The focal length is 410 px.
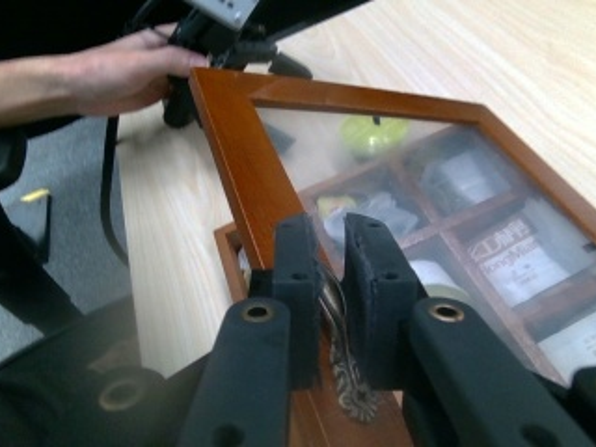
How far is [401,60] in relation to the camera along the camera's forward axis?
16.08 inches

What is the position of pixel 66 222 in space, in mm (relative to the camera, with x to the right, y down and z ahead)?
(-865, -3, 1486)

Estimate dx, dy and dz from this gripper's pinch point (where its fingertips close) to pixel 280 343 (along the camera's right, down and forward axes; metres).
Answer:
(-0.010, 0.011, -0.048)

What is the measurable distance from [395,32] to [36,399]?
0.500 m

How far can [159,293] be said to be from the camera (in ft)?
1.058

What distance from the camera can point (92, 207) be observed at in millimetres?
1494

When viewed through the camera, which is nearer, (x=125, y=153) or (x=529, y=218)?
(x=529, y=218)

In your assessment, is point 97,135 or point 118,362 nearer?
point 118,362

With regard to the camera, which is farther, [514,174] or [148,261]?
[148,261]

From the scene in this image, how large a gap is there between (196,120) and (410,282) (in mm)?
384

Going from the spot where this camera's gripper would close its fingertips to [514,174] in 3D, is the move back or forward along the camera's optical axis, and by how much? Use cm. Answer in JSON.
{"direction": "forward", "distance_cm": 14.7}

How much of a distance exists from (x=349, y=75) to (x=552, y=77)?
0.181m

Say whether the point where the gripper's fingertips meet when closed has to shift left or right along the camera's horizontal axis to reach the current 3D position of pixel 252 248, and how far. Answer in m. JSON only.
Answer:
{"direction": "left", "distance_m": 0.023}

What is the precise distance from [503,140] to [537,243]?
0.087 meters

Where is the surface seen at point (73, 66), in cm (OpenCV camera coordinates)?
(-18.9, -13.3, 33.5)

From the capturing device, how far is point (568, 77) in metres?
0.343

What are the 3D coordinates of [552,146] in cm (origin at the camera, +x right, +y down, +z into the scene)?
(19.4, -5.9, 31.0)

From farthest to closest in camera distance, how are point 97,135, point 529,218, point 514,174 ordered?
point 97,135 > point 514,174 > point 529,218

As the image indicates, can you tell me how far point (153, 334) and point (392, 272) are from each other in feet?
0.876

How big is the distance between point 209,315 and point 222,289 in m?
0.022

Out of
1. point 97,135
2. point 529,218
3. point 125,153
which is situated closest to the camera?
point 529,218

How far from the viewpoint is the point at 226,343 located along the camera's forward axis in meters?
0.065

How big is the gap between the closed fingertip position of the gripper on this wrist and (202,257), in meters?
0.236

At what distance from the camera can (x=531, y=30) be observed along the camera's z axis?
38.5 centimetres

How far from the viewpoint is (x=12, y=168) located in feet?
1.105

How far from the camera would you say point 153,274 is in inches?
13.15

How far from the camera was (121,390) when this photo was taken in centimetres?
5.8
